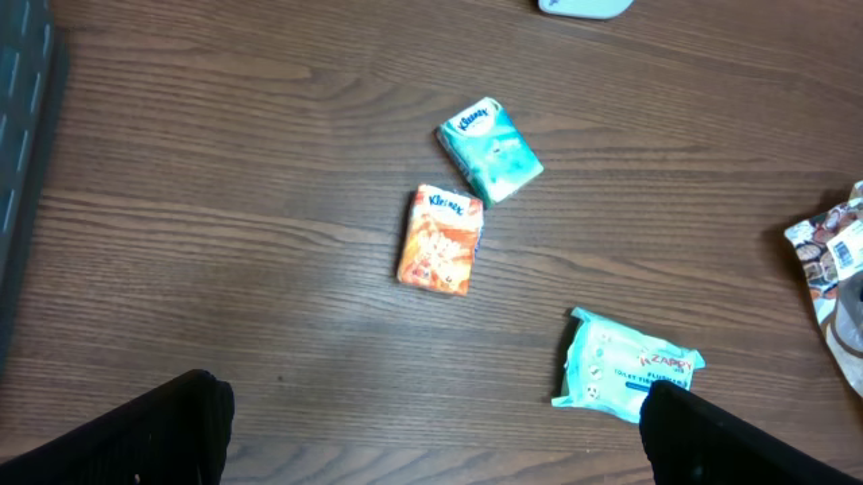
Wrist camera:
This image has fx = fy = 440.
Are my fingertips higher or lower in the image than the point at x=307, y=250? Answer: Lower
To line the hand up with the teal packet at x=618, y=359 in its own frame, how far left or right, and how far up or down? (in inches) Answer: 5.7in right; 6.3in down
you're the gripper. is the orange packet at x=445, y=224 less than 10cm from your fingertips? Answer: No
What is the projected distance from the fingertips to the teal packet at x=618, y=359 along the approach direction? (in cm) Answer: 19.9cm
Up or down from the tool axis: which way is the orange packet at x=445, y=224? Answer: Down
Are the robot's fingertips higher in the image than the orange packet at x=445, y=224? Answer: No
